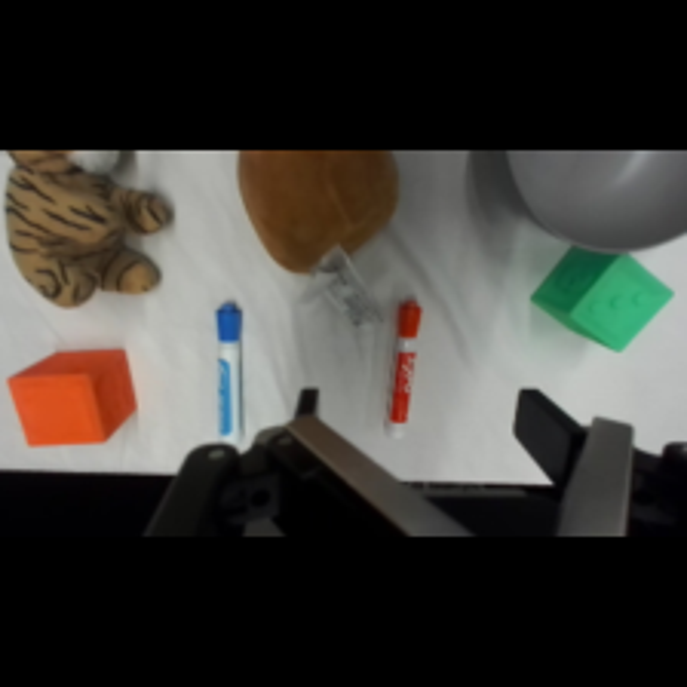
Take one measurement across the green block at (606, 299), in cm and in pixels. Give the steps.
True size ~ 7.2 cm
Edges: (562, 262), (639, 327)
Size in pixels = sqrt((639 - 562)**2 + (327 - 262)**2) = 101 px
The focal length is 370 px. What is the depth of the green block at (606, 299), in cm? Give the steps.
Depth = focal length * true size / size in pixels = 370 * 7.2 / 101 = 26.4 cm
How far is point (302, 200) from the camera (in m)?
0.196
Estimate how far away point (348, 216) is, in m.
0.202
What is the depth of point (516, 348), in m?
0.329
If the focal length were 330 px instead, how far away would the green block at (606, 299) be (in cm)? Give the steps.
Depth = focal length * true size / size in pixels = 330 * 7.2 / 101 = 23.5 cm
